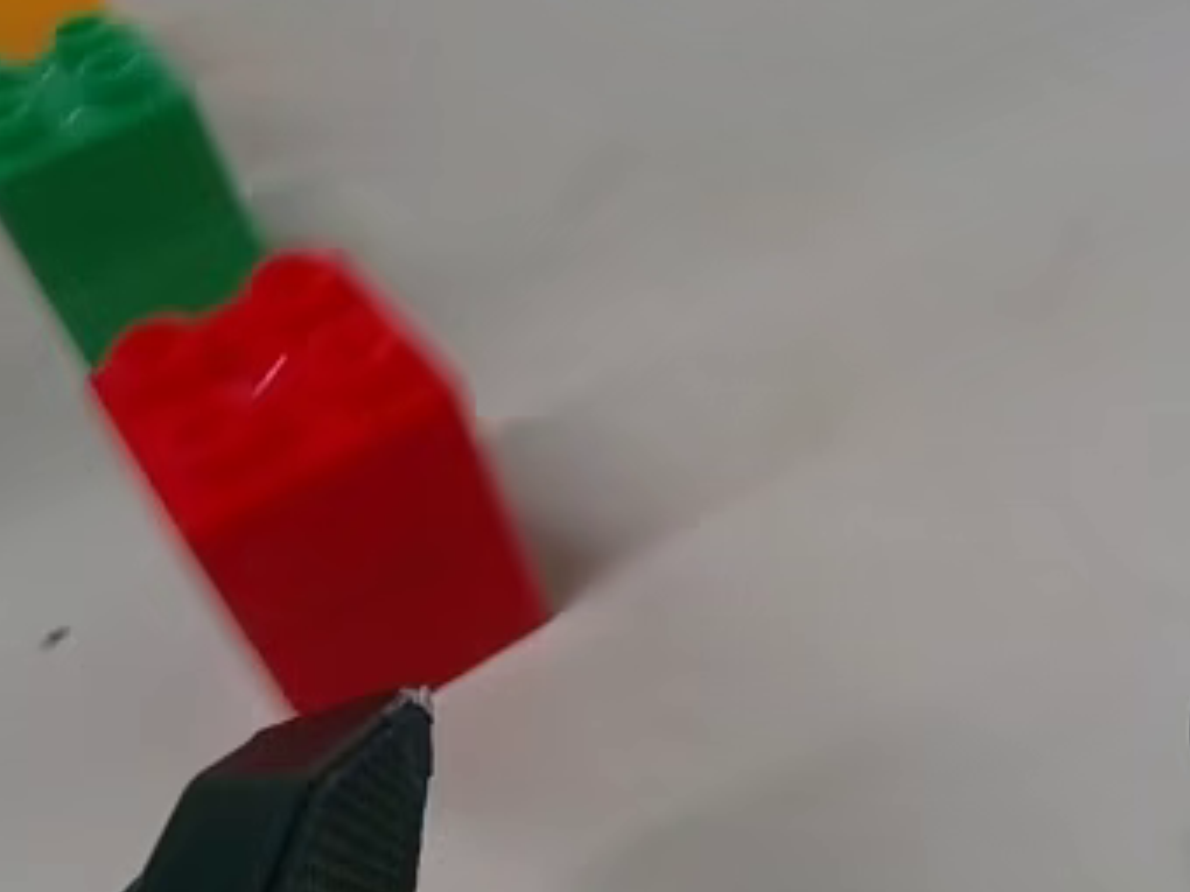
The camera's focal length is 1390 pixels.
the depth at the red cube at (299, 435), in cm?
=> 13 centimetres
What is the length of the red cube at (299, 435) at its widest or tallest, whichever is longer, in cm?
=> 4 centimetres
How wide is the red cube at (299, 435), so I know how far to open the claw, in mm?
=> 29 millimetres
